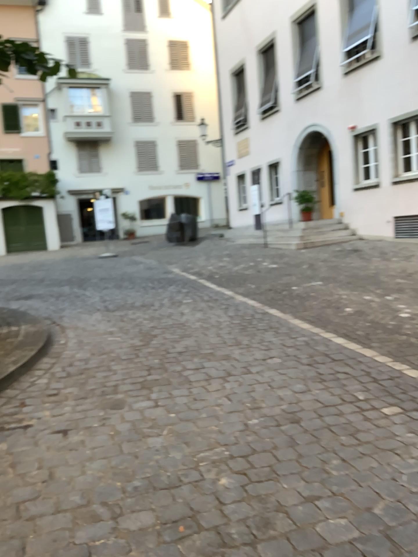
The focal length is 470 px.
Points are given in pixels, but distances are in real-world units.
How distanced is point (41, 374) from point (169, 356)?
3.62 ft

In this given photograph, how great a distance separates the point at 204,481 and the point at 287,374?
1625 mm

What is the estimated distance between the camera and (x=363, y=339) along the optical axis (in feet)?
15.5

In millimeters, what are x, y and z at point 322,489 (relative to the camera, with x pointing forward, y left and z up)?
(2215, -540, -1027)

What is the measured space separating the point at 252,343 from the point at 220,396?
1366 mm

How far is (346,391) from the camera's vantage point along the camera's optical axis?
11.2 ft

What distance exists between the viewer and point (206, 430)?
2805 mm

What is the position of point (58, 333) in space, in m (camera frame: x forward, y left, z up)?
(4.95, 1.58, -0.64)

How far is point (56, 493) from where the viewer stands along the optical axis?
2203 mm

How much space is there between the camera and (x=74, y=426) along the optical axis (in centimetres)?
288

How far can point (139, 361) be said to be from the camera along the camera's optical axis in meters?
4.13

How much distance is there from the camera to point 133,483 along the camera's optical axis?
2281 millimetres

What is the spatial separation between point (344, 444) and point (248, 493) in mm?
746

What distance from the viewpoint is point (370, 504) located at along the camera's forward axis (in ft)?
6.90

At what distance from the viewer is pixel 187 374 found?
3793 mm

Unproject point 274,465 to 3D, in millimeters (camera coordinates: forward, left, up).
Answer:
(2424, -343, -1000)

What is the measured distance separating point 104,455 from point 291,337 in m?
2.74
